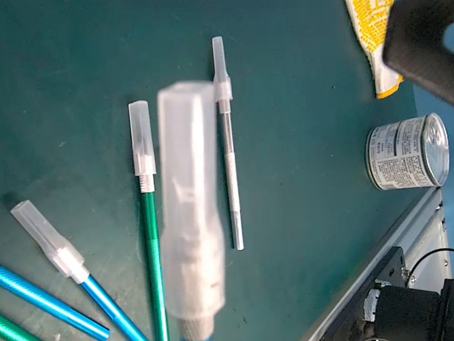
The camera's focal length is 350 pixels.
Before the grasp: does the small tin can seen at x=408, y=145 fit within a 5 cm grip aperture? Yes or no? no
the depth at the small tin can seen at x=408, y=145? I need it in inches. 14.6 in
